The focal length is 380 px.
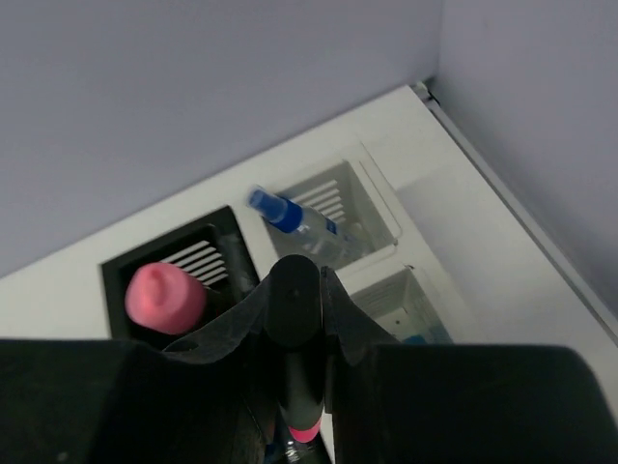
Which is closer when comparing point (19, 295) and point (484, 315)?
point (484, 315)

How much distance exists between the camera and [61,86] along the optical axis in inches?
12.03

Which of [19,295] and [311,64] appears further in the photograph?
[19,295]

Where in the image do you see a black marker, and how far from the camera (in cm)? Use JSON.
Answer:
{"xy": [294, 329], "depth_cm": 9.0}

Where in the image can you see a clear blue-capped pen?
(289, 214)

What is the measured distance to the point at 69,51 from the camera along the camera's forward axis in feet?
0.942

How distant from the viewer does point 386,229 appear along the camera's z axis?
0.252m

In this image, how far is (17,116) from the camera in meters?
0.311

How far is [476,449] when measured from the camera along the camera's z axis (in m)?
0.028

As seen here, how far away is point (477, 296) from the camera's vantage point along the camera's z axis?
1.121 feet

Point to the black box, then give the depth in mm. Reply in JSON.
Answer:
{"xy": [208, 253], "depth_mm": 304}

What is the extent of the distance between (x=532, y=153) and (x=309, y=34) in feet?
0.795

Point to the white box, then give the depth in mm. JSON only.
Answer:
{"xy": [382, 208], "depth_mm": 253}

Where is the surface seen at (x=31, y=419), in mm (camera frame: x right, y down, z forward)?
(-23, 15, 30)

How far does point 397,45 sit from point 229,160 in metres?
0.228

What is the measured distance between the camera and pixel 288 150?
0.449 metres

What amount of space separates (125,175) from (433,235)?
328 millimetres

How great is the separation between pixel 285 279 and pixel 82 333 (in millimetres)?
391

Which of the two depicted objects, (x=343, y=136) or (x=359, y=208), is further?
(x=343, y=136)

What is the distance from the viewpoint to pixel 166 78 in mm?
336

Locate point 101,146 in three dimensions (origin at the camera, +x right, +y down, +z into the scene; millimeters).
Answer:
(-210, -81, 366)
